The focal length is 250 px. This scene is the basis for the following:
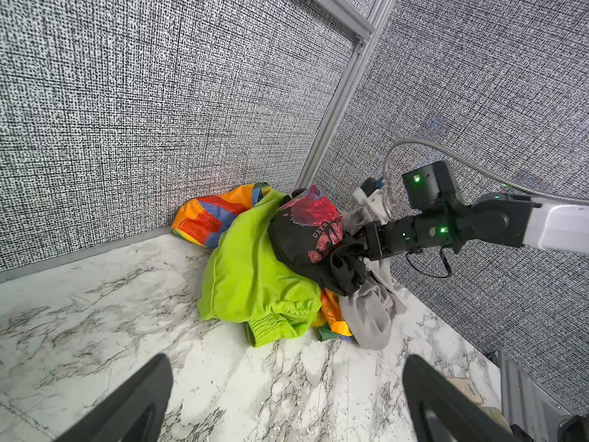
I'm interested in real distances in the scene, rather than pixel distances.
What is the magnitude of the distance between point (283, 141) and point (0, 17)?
1.727 feet

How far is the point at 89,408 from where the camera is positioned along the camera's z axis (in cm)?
26.9

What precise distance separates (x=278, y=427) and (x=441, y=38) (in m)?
0.82

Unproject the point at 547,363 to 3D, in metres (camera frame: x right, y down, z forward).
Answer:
(0.633, 0.335, 0.639)

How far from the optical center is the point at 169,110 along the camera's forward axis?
0.41 metres

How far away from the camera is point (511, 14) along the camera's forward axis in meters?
0.55

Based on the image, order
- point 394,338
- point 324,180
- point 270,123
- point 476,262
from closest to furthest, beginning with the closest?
point 394,338, point 270,123, point 476,262, point 324,180

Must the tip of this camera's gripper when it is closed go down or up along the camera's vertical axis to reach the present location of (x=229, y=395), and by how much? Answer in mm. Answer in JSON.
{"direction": "down", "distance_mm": 176}

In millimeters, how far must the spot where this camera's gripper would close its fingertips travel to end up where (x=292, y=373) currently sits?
354

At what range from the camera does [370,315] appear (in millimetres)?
486

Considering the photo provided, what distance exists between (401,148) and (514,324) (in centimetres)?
51.6

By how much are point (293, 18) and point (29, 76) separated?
0.43 metres

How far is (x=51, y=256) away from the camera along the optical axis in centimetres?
38.4

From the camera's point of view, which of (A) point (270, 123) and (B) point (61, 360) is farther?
(A) point (270, 123)

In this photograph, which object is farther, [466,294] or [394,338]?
[466,294]

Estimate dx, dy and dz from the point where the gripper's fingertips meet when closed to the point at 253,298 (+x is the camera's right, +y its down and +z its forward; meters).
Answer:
(-0.062, 0.063, 0.296)

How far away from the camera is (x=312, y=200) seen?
0.46m

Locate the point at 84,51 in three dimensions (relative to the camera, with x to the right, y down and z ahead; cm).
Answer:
(-25.9, -19.5, 29.5)

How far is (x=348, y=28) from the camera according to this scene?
619 mm

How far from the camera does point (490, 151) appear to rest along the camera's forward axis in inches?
24.07

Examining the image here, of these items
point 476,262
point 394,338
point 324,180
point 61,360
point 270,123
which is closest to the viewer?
point 61,360

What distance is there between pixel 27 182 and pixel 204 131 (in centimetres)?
27.5

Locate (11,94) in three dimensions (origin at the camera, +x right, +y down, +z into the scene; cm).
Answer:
(-32.3, -13.5, 27.0)

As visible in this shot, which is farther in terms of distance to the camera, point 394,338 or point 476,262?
point 476,262

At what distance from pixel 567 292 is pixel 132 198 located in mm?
954

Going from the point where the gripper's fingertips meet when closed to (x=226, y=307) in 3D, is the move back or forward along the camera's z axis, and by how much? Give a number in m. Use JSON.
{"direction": "forward", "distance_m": 0.281}

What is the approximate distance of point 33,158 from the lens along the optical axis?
314 mm
